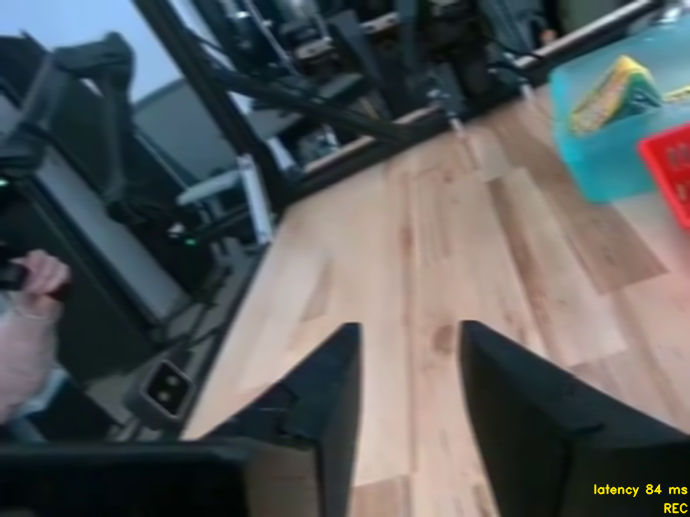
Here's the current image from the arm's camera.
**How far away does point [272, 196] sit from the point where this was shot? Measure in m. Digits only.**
0.791

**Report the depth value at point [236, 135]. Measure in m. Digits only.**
0.741

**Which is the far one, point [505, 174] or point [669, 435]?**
point [505, 174]

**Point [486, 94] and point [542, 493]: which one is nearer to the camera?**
point [542, 493]

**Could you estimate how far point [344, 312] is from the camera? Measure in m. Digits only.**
0.438

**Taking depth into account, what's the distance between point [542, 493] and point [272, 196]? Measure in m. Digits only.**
0.755

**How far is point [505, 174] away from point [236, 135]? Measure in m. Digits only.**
0.436

